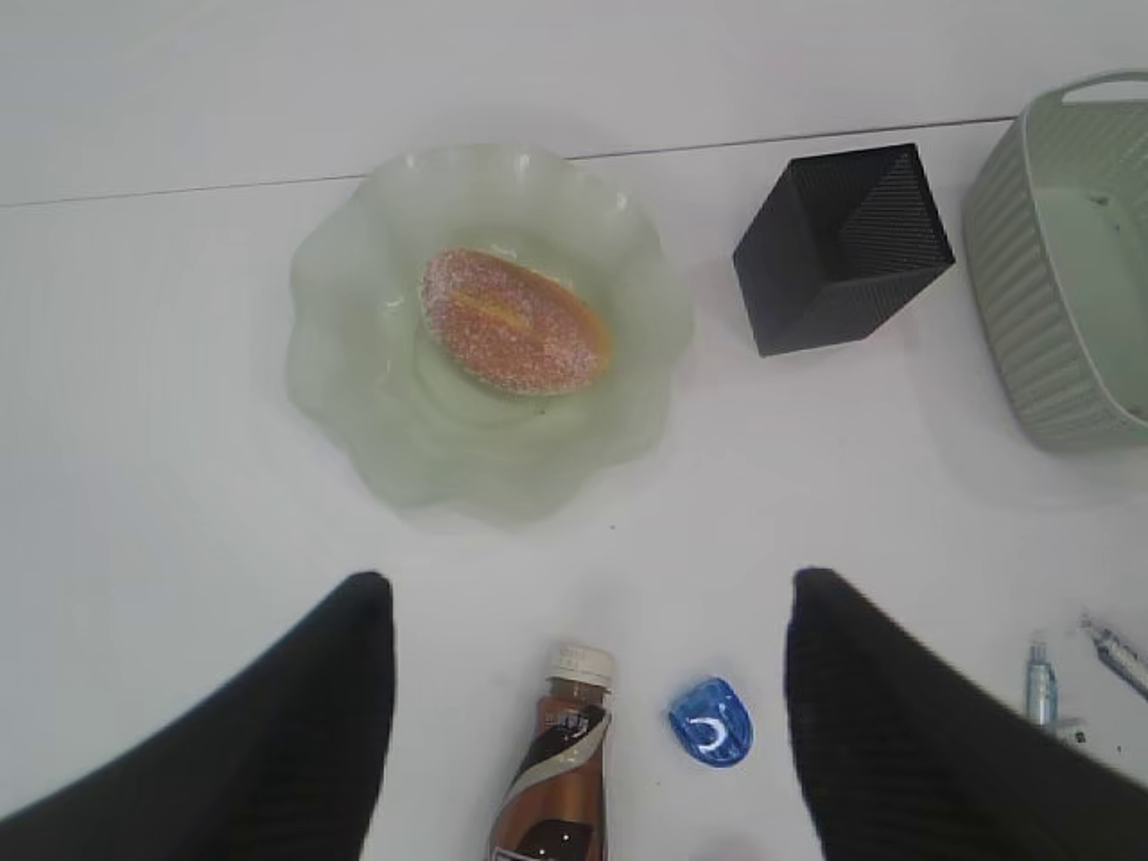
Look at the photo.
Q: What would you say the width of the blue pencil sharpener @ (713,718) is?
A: Measured across, the blue pencil sharpener @ (713,718) comes to 3.8 centimeters.
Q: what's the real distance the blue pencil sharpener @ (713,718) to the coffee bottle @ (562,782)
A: Going straight from the blue pencil sharpener @ (713,718) to the coffee bottle @ (562,782) covers 9.0 centimeters.
